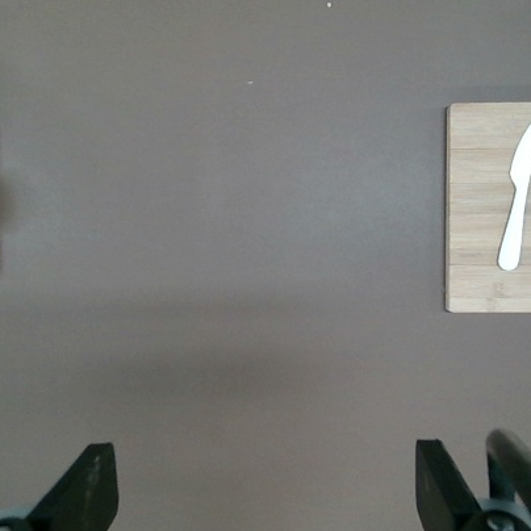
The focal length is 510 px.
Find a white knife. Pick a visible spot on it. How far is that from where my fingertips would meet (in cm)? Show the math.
Where the fingertips would meet: at (265, 448), depth ≈ 16.4 cm
White knife: at (525, 155), depth ≈ 57.0 cm
Forward = object depth − fingertip depth = 57.0 − 16.4 = 40.6 cm
Right of the fingertips ≈ 26.5 cm
Down from the fingertips ≈ -18.1 cm
Distance = √(forward² + right² + down²) = √(40.6² + 26.5² + (-18.1)²) = 51.8 cm
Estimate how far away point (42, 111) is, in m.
0.605
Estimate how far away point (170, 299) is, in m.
0.612
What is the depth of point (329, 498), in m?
0.618
